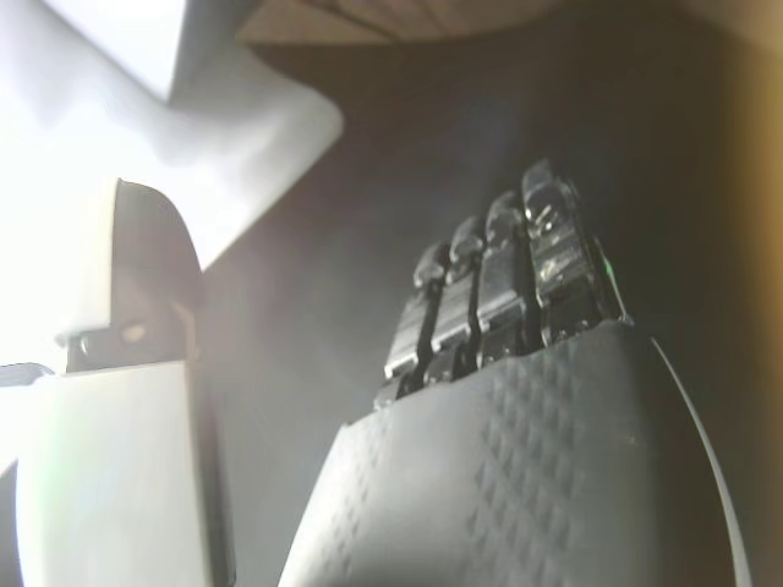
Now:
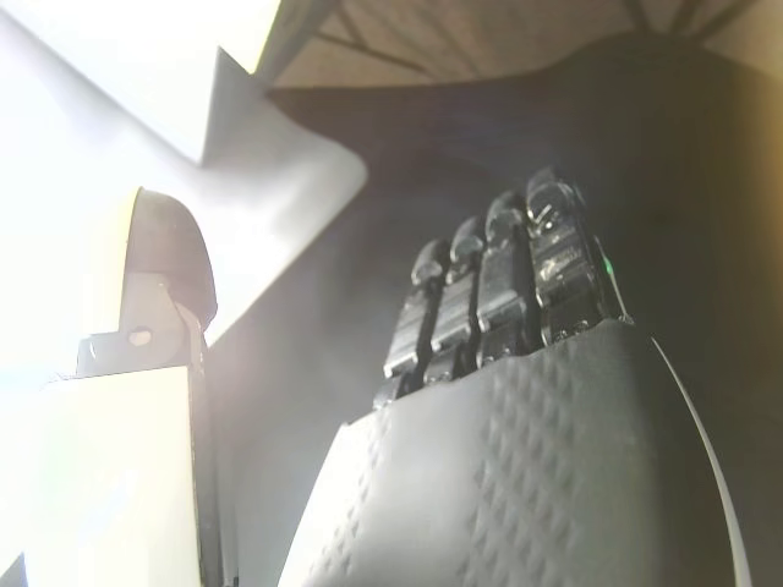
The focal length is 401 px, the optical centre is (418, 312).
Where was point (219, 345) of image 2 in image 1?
hidden
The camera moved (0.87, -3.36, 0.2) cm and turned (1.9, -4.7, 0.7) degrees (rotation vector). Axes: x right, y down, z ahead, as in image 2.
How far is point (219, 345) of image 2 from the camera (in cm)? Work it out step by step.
Match in image 1: hidden, so can't triangulate
Depth ≈ 39.9 cm
